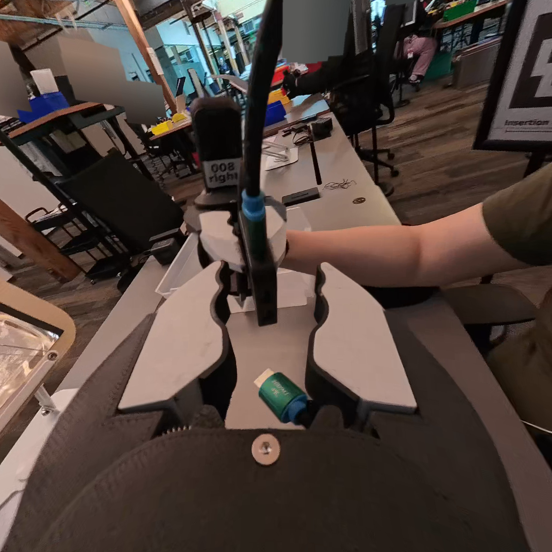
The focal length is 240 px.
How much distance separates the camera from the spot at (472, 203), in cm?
157.9 centimeters.
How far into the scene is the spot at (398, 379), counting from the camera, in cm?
6.8 centimeters.
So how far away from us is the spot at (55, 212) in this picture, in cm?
204.4 centimeters.
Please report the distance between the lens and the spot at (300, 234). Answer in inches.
14.4 inches.
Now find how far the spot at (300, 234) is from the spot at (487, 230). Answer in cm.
23.3 centimeters.
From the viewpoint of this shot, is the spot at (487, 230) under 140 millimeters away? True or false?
False.
